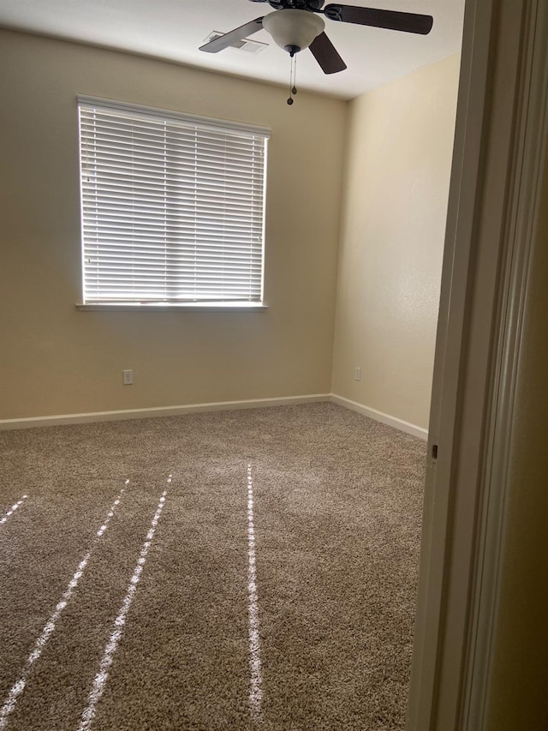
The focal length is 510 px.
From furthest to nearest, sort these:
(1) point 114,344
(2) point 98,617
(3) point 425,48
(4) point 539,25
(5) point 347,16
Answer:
(1) point 114,344, (3) point 425,48, (5) point 347,16, (2) point 98,617, (4) point 539,25

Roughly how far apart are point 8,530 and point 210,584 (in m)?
1.04

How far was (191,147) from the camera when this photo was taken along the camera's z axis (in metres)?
4.03

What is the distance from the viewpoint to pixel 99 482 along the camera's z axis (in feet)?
9.46

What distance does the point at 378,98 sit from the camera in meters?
4.16

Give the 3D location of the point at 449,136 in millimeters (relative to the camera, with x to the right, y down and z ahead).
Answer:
(1188, -1551, 3494)

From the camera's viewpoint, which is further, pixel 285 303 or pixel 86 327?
pixel 285 303

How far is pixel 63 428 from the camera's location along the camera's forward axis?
3.79m

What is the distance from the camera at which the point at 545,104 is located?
638 millimetres

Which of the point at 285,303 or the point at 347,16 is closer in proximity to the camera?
the point at 347,16

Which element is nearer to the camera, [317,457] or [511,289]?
[511,289]

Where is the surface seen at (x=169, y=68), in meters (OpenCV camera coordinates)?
(-0.78, -2.21, 3.84)

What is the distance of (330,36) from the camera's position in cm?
319

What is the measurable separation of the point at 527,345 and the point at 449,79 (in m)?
3.46

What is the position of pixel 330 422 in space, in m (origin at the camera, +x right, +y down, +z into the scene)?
(0.46, 0.47, 4.20)

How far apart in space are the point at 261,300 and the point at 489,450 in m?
3.87

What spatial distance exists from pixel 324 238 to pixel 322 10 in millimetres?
2439

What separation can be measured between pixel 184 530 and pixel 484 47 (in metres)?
2.17

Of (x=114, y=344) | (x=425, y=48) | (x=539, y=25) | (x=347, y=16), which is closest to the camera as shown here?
(x=539, y=25)

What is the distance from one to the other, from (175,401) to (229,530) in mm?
2036

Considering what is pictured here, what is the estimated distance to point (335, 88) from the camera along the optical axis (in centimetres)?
421

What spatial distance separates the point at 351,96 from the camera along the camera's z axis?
441cm

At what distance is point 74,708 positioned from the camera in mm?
1390
